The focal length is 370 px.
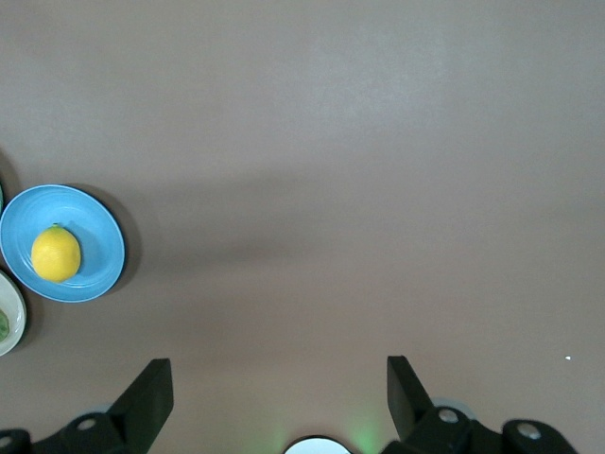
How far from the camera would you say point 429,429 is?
98mm

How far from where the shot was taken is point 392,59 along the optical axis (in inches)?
20.95

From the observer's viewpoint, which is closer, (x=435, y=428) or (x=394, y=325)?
(x=435, y=428)

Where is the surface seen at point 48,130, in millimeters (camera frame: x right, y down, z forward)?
(-396, -151, 560)

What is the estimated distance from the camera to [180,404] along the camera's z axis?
0.687 meters

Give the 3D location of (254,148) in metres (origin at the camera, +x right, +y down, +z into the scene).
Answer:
(-0.077, -0.124, 0.566)

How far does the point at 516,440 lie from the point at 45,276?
649mm

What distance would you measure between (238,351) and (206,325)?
2.94 inches

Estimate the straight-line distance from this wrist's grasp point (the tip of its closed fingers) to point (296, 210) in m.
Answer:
0.436

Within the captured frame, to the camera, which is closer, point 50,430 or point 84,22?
point 84,22

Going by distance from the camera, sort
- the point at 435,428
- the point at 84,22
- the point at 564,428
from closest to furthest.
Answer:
the point at 435,428
the point at 84,22
the point at 564,428

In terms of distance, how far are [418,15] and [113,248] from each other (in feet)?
1.916

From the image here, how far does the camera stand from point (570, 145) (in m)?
0.563

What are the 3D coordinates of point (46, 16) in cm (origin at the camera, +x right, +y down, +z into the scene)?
(-36.9, -30.4, 52.0)

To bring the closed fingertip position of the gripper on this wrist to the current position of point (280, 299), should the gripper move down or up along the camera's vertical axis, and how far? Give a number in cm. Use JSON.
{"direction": "down", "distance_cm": 6.2}

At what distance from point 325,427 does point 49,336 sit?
53.5 cm

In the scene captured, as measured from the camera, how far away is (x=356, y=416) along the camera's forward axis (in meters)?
0.693

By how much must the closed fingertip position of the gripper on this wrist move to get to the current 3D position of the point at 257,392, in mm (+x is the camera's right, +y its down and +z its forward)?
(-77, 245, 516)

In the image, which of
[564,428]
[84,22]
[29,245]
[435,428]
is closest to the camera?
[435,428]

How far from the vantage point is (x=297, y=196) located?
1.918ft

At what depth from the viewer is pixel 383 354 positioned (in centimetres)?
65.8

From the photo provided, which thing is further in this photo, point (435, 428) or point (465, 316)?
point (465, 316)

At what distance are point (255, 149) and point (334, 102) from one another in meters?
0.139

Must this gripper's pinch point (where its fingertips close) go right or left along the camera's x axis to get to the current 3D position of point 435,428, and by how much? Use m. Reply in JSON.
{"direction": "right", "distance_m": 0.046}

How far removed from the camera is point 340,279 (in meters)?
0.621

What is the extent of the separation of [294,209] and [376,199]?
0.435 feet

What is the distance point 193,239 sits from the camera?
60.4cm
